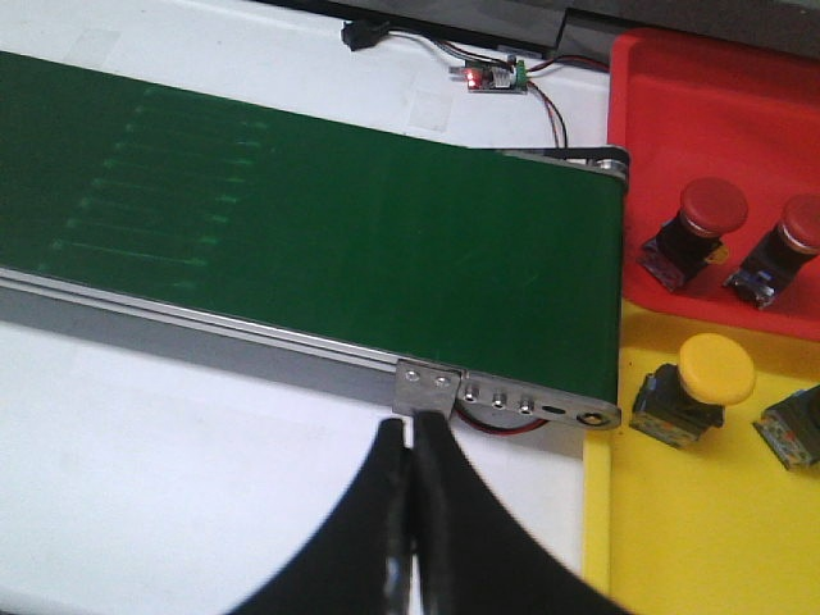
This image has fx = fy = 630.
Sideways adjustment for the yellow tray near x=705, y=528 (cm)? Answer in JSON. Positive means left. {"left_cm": -15.9}
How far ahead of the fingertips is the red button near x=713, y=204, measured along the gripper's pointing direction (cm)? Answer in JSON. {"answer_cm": 26.0}
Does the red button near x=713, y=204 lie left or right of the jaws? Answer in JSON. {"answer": "right"}
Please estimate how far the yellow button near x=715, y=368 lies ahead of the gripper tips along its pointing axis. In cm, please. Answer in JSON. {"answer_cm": 18.2}
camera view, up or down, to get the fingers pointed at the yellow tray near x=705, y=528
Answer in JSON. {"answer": "down"}
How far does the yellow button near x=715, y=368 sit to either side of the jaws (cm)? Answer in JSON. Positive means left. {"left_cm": -14.8}
